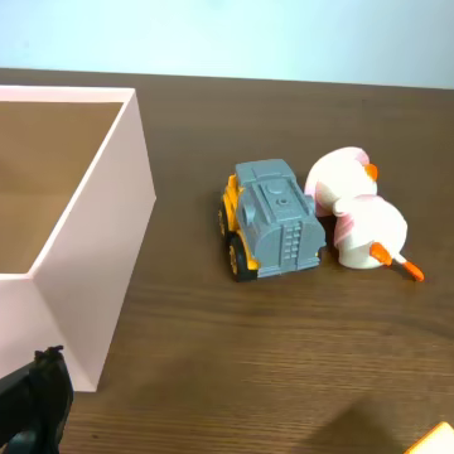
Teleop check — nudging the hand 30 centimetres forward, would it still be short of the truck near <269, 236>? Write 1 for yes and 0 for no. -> 0
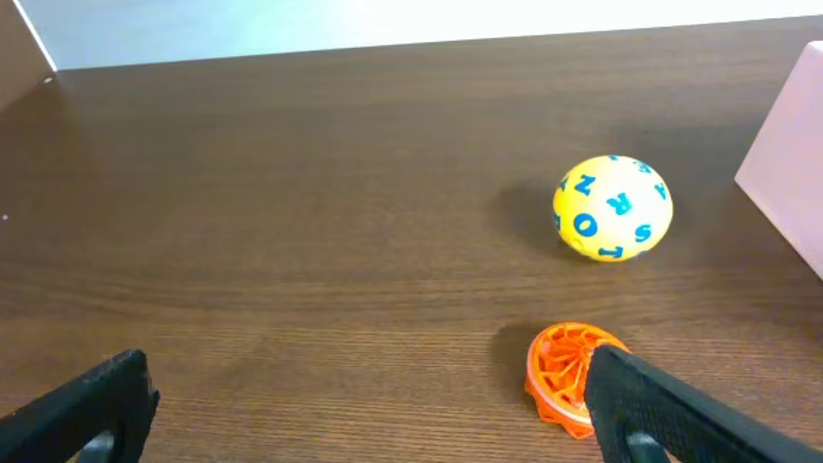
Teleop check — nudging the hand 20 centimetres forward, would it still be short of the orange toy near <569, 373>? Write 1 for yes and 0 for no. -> 0
